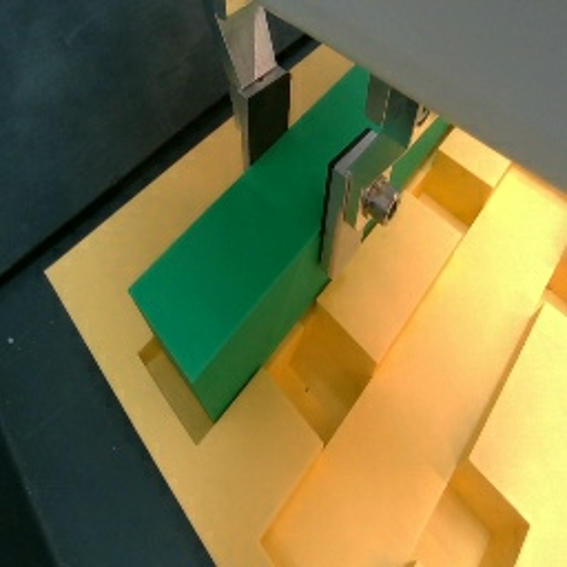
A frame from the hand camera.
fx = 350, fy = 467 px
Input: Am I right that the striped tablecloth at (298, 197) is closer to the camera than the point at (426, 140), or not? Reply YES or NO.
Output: not in this picture
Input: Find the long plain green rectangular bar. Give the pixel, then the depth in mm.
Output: (262, 258), 120 millimeters
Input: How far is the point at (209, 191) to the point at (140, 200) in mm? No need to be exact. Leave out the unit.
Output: 35
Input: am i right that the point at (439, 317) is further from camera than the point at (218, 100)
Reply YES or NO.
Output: NO
